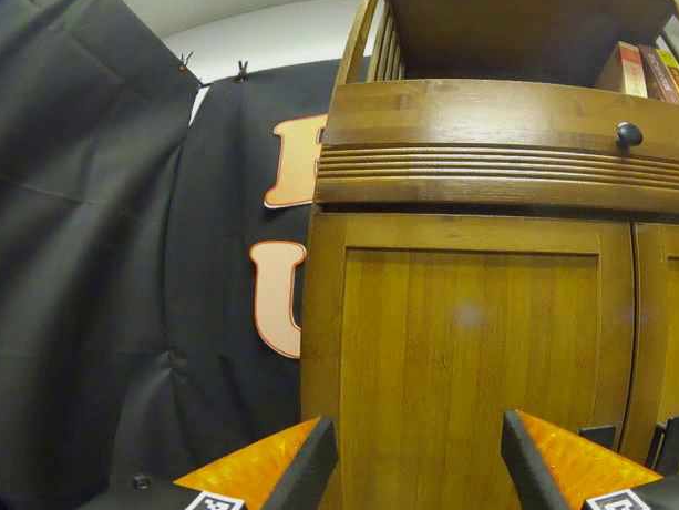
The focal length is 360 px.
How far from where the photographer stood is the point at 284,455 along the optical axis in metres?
0.112

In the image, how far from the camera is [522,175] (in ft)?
0.839

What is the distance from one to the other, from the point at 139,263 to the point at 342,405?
2.377 ft

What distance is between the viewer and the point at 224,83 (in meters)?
1.079

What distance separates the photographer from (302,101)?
97.3 centimetres

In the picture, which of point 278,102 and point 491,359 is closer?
point 491,359

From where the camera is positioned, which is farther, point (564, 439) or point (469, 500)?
point (469, 500)

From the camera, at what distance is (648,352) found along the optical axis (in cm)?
20.0

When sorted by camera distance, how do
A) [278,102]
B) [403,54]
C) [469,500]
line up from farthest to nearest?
1. [278,102]
2. [403,54]
3. [469,500]

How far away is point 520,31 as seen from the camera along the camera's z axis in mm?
551

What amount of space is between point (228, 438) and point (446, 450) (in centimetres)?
84.0

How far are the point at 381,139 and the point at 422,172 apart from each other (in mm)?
56

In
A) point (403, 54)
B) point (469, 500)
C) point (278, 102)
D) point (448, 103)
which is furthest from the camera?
point (278, 102)

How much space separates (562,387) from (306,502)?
228 mm

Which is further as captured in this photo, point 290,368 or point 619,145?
point 290,368

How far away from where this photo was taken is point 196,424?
0.805m

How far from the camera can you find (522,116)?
0.877 feet

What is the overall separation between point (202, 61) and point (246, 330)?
1265mm

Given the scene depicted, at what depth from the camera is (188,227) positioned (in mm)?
915

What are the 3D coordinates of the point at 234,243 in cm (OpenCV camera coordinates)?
(-28.8, -3.5, 93.6)

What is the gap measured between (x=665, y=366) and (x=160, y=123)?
3.905 feet

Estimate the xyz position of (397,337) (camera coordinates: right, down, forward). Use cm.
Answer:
(4.3, 7.3, 26.7)

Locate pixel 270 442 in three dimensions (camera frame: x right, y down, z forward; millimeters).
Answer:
(-31, 81, 119)
